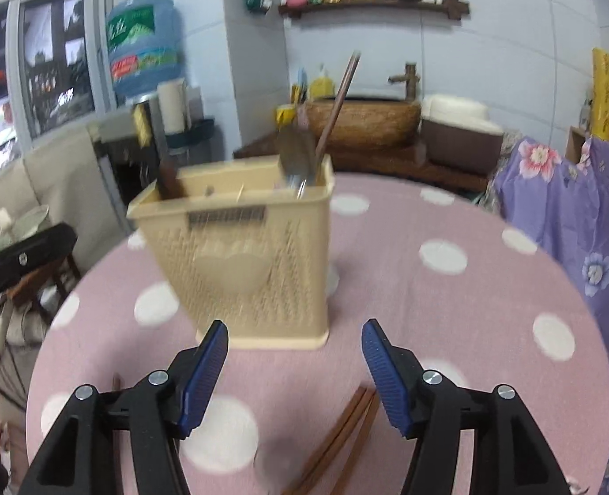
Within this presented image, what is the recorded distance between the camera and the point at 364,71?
928 millimetres

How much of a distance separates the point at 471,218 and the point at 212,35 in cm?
94.5

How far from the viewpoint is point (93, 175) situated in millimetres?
801

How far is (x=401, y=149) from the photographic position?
74.9 centimetres

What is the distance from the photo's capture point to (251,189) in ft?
0.726

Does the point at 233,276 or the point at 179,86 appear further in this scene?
the point at 179,86

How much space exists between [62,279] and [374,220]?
72.1cm

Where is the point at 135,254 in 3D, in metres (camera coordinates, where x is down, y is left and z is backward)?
(0.011, 0.283, -0.393)

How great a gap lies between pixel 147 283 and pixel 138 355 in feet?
0.408

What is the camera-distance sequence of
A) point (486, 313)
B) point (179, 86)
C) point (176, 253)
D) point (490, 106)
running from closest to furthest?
1. point (176, 253)
2. point (486, 313)
3. point (179, 86)
4. point (490, 106)

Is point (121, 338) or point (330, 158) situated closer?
point (121, 338)

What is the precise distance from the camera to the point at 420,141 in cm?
81.6

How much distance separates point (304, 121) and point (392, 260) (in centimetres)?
87.7

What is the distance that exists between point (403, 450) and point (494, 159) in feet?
2.239

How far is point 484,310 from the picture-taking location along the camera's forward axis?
0.834ft

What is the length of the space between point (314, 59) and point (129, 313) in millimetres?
1161

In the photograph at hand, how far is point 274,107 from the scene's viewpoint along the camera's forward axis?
1021 mm

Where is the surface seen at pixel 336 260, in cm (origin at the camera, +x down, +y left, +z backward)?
(1.7, -4.2, -34.6)

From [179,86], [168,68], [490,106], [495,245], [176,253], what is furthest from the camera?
[490,106]

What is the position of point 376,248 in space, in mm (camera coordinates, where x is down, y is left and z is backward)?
(1, -99, -364)

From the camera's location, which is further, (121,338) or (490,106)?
(490,106)

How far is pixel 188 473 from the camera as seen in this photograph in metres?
0.142

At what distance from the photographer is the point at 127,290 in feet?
1.052
